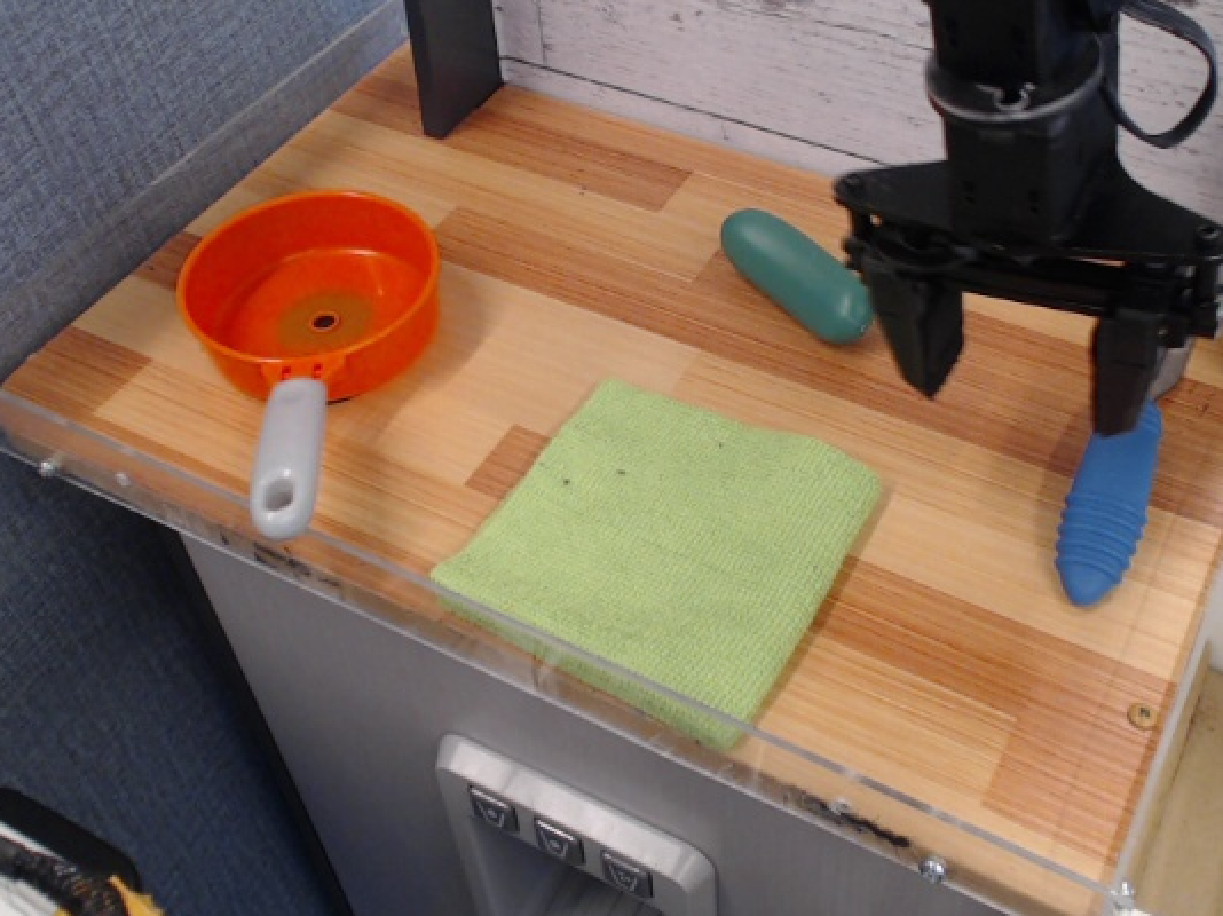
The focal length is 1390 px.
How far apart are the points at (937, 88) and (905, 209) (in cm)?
4.8
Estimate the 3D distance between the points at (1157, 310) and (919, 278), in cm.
6.5
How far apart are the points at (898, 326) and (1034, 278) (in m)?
0.042
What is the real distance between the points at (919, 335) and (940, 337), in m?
0.017
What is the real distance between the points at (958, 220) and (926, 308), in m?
0.040
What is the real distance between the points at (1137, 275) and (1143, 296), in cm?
1.2
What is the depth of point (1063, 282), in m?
0.358
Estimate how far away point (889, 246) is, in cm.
37.7
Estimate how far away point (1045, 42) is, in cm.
30.0
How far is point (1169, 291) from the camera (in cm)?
34.2
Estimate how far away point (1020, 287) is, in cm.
36.7
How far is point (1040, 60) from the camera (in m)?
0.303
